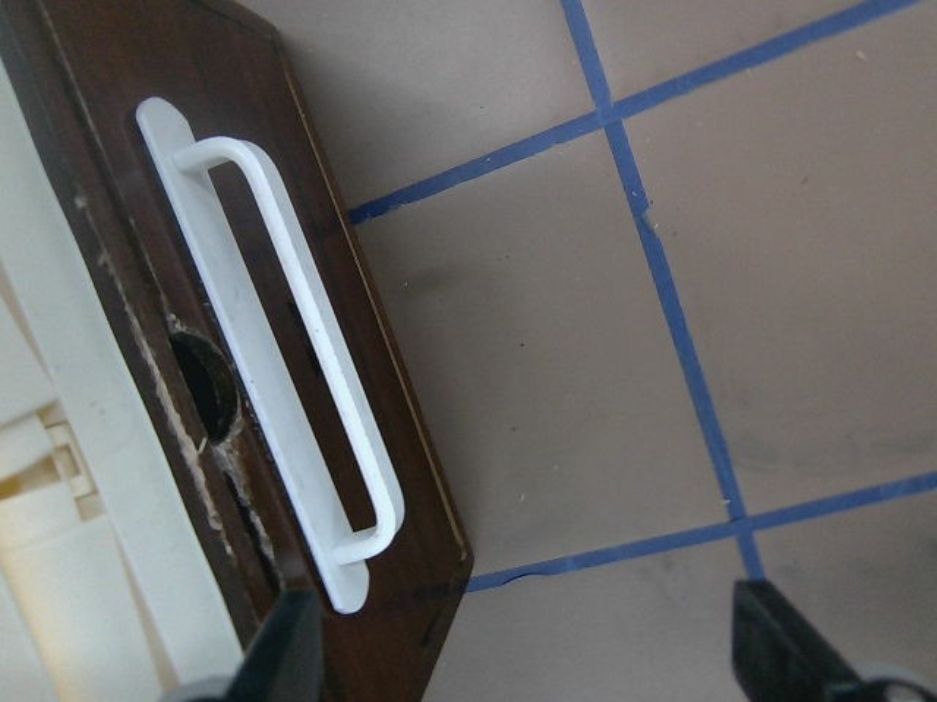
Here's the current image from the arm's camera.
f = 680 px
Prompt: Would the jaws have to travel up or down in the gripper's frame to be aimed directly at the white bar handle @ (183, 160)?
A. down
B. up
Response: B

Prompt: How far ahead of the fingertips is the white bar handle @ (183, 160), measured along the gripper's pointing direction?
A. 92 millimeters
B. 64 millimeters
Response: A

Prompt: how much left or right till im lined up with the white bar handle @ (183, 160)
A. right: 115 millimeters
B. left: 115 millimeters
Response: B

